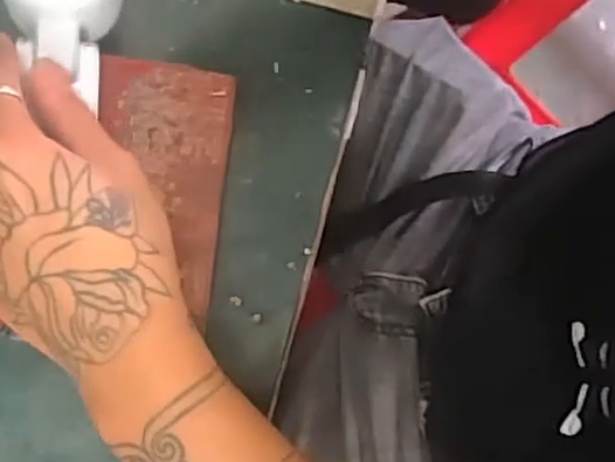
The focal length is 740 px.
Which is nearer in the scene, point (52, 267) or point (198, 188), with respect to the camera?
point (52, 267)

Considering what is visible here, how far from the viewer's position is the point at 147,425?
26.9 centimetres

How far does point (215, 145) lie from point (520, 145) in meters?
0.296

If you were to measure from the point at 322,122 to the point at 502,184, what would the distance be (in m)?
0.165

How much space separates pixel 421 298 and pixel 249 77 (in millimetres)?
202

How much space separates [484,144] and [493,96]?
0.130 ft

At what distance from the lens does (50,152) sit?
10.62 inches

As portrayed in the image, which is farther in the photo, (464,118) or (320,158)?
(464,118)

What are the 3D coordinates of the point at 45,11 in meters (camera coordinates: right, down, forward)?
(-0.122, -0.102, 0.333)

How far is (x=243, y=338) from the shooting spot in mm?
380

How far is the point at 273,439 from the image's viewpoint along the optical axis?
0.287 metres

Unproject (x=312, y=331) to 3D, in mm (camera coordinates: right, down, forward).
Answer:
(3, 78, 578)

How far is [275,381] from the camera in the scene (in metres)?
0.378

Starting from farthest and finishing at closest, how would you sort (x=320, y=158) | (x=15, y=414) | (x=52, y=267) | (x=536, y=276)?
(x=536, y=276) > (x=320, y=158) > (x=15, y=414) > (x=52, y=267)

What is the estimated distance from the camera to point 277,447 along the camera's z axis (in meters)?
0.287

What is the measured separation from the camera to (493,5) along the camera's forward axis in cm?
100.8

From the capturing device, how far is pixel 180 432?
0.872 feet

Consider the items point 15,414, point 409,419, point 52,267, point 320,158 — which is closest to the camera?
point 52,267

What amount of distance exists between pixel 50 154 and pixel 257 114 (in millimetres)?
163

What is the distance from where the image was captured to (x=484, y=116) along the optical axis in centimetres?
58.5

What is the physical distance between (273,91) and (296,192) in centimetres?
6.0

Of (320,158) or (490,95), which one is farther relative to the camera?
(490,95)

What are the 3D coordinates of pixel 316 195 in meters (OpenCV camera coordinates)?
(0.003, -0.018, 0.405)
